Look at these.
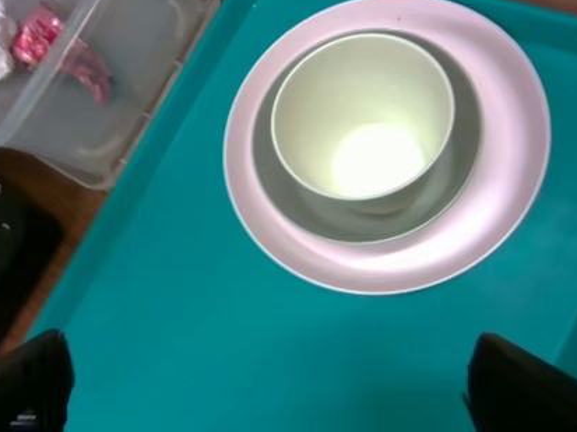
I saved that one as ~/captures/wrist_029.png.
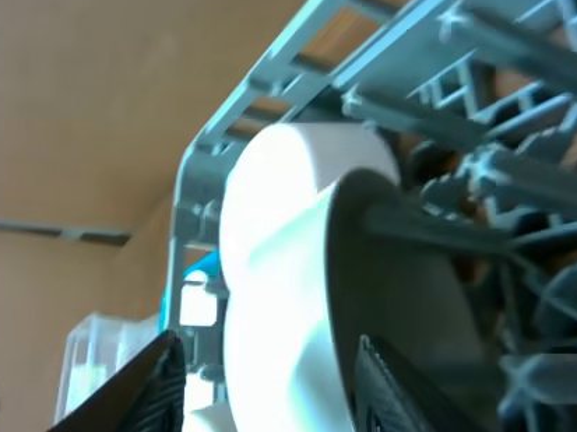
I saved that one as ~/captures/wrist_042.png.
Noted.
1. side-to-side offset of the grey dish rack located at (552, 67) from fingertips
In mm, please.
97 millimeters right.
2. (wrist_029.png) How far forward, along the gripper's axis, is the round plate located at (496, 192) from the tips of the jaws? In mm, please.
~151 millimeters.
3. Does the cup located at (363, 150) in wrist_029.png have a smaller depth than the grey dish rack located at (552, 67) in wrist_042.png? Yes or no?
No.
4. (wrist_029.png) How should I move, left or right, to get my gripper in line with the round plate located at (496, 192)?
Right.
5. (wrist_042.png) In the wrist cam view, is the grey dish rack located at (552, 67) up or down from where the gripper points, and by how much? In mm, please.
45 millimeters up.
